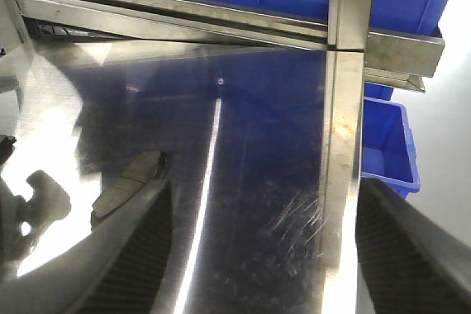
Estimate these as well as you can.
Counting only the direction the gripper points, the steel seam strip at 340,153 is ahead of the jaw tips by twelve inches.
With the gripper as reference, the steel seam strip at 340,153 sits to the right.
